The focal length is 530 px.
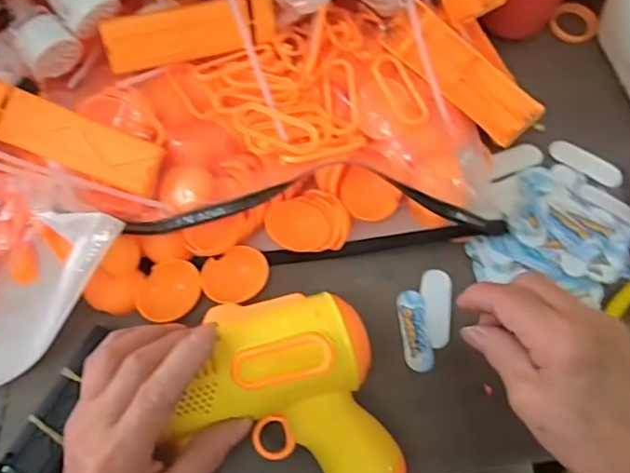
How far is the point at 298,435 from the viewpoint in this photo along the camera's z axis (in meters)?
0.295

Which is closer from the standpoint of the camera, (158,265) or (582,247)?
(158,265)

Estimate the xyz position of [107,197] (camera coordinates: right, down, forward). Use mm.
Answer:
(-131, -24, 320)

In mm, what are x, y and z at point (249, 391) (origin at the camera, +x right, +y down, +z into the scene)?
(-35, 81, 271)

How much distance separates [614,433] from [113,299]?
0.908 ft

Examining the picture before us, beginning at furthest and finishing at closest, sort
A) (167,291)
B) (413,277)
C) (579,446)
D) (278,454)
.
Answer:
(413,277)
(167,291)
(278,454)
(579,446)

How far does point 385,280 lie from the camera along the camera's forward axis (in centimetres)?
36.2

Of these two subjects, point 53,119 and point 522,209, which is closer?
point 53,119

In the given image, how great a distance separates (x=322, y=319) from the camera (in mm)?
285

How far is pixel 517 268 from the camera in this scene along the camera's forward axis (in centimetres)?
36.2

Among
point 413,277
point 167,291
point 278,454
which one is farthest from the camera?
point 413,277

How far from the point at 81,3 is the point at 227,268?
186mm

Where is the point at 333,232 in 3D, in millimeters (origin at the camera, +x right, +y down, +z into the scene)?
(11, -2, 351)

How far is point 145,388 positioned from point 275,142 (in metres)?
0.165

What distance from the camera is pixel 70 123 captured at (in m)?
0.301

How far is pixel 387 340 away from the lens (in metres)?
0.346

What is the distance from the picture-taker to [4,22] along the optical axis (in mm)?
309

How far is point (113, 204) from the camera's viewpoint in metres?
0.323

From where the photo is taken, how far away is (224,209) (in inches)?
12.28

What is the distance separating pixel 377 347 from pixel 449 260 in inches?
3.13

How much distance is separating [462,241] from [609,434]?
0.517 feet

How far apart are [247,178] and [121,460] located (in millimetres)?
179
